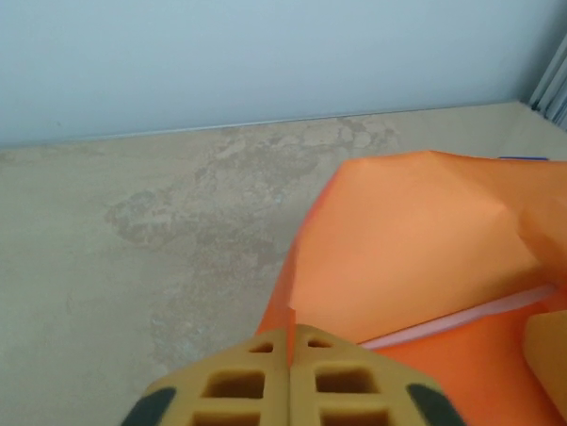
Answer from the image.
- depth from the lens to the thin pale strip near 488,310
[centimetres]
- approximately 13.8 cm
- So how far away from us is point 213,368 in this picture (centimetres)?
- approximately 7.1 cm
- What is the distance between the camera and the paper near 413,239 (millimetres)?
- approximately 129 mm
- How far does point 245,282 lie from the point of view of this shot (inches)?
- approximately 12.7 in
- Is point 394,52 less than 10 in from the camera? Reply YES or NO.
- NO
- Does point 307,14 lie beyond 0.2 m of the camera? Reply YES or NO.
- YES
